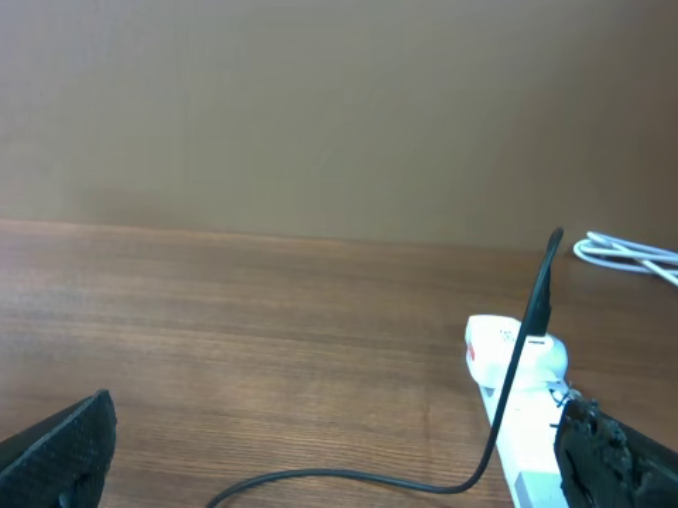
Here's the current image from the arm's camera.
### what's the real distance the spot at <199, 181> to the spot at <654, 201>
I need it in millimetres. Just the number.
610

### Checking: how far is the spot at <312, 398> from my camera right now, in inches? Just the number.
14.1

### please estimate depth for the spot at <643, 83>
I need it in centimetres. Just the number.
54.5

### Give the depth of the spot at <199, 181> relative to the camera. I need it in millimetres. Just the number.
617

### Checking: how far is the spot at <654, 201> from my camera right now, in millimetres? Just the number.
609

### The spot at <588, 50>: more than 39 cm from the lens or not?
yes

